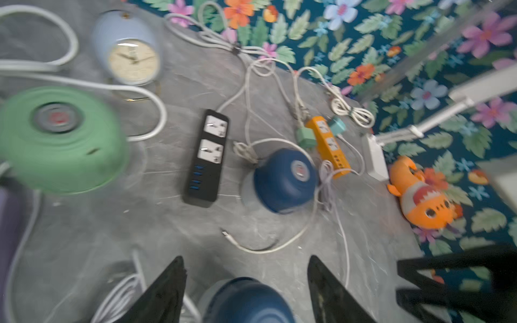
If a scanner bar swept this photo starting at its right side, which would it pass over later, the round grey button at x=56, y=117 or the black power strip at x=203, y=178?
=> The round grey button
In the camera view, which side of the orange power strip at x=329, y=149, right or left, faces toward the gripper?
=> Left
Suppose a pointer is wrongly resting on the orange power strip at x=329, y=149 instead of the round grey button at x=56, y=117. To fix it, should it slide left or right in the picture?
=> Left
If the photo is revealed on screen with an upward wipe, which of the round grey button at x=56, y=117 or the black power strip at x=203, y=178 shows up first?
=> The black power strip
